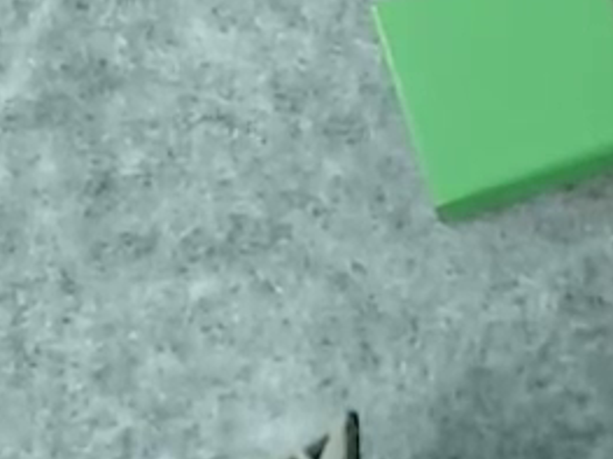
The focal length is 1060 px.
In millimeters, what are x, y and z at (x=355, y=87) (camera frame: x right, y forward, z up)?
(7, 152, 20)

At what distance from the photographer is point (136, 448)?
0.15 m

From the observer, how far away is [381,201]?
0.483ft

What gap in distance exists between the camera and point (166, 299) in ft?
0.49

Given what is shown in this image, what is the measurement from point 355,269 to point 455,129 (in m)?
0.02

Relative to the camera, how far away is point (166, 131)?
15.6cm

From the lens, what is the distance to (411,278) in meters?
0.14

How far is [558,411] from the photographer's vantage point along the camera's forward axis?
0.441 ft

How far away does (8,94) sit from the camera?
163 millimetres

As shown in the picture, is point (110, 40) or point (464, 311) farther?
point (110, 40)

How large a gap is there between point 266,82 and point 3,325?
5.0cm

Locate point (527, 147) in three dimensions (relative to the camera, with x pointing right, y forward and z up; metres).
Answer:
(0.029, 0.139, 0.011)

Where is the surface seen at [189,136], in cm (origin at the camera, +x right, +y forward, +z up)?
(-1.6, 15.5, 1.3)

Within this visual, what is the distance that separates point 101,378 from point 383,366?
0.04m

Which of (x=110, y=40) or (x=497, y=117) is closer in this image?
(x=497, y=117)

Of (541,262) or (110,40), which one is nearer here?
(541,262)

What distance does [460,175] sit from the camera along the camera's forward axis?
140 mm

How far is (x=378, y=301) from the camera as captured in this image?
14.4cm

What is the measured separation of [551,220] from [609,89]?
1.9 cm

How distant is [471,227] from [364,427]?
3.1 cm
